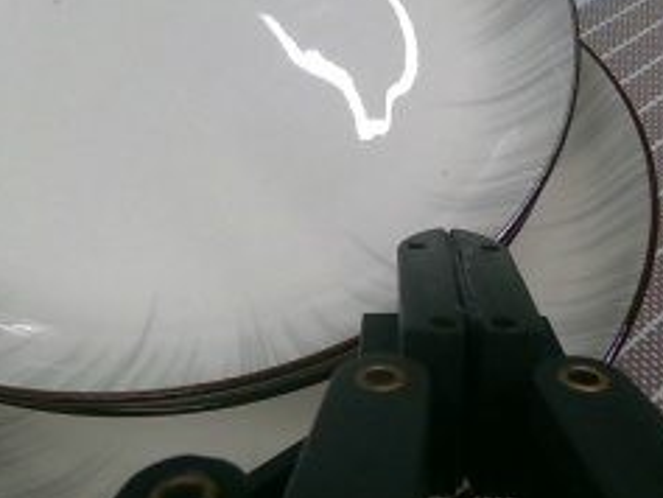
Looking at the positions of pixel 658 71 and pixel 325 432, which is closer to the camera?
pixel 325 432

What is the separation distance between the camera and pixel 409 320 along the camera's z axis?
81mm

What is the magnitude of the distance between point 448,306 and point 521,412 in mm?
18

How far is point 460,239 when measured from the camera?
0.11m

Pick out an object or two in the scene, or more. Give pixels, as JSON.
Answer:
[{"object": "top plate", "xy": [155, 144]}]

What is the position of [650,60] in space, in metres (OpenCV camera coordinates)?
(0.111, -0.066, 0.201)

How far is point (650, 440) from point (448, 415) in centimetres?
2.7

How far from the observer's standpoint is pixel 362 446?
0.06m

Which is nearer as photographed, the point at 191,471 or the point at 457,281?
the point at 191,471

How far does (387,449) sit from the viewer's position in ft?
0.20

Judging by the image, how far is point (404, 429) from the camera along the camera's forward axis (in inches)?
2.47

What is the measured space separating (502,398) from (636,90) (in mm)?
158

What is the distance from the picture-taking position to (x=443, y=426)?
7.8cm

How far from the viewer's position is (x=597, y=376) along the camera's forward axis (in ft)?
0.23

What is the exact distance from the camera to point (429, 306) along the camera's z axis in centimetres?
8.5

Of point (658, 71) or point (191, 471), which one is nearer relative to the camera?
point (191, 471)

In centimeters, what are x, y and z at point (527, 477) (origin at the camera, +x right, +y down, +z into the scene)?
(2.4, 2.8, 7.2)

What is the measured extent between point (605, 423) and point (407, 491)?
0.02 metres
